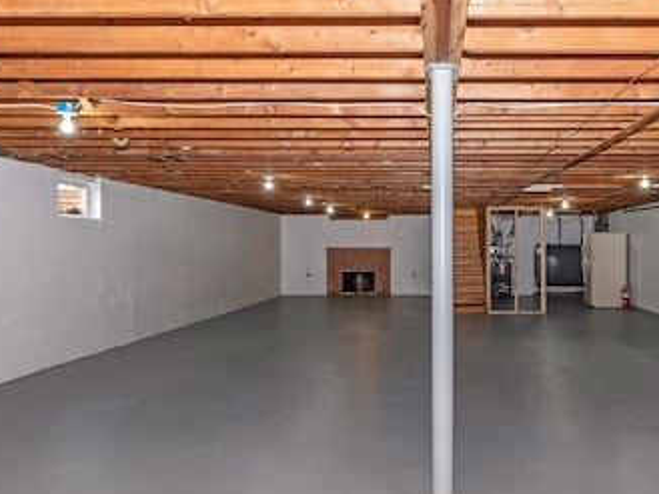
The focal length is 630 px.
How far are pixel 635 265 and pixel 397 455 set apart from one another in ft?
29.9

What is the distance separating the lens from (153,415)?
467cm

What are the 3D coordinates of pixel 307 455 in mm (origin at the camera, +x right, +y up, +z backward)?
(-109, -1203, -3636)

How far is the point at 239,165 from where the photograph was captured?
6.15 m

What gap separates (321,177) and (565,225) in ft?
29.0

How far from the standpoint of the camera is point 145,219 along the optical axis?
8429 mm

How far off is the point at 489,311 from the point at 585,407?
6.29 m

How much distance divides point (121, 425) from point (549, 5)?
374cm

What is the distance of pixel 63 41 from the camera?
9.07 ft

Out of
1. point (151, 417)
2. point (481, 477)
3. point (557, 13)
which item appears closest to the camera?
point (557, 13)

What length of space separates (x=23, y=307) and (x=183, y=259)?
3534 mm

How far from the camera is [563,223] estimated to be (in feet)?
45.6

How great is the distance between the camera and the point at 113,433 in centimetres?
423

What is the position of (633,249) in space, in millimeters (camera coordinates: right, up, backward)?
(5699, -35, -11042)

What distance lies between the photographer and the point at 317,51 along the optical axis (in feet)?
8.71

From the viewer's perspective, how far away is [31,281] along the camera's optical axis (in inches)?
245

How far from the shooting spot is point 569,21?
7.72 ft

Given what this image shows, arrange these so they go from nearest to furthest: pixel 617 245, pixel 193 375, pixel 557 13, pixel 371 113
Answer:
pixel 557 13 < pixel 371 113 < pixel 193 375 < pixel 617 245

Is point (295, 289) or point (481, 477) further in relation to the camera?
point (295, 289)

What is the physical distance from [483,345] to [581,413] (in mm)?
3065

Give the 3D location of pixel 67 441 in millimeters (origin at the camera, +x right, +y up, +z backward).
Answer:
(-1571, -1196, -4079)

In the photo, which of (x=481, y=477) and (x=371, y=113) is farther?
(x=371, y=113)
